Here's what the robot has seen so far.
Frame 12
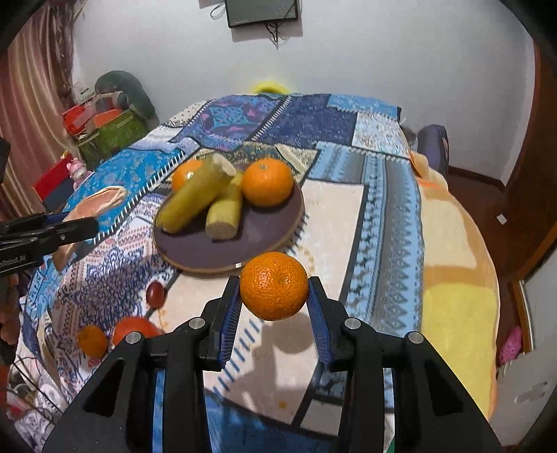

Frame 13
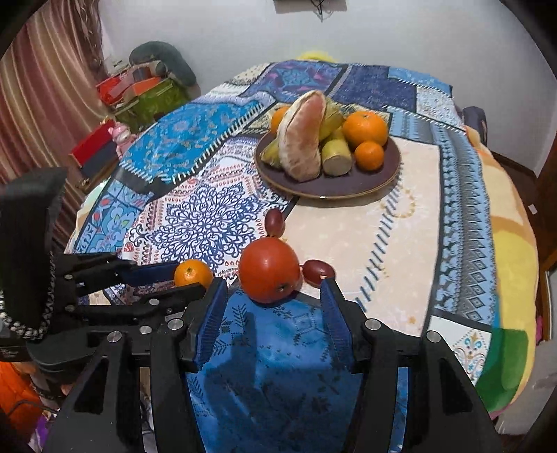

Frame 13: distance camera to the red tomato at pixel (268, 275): 0.144 meters
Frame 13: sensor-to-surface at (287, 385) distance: 0.116 meters
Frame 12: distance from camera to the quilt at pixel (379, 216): 0.243 meters
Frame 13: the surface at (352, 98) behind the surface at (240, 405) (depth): 0.282 meters
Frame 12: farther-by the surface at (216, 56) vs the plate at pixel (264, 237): 0.744 meters
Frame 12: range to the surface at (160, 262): 0.227 meters
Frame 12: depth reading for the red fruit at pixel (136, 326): 0.137 meters
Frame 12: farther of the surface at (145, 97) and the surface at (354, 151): the surface at (145, 97)
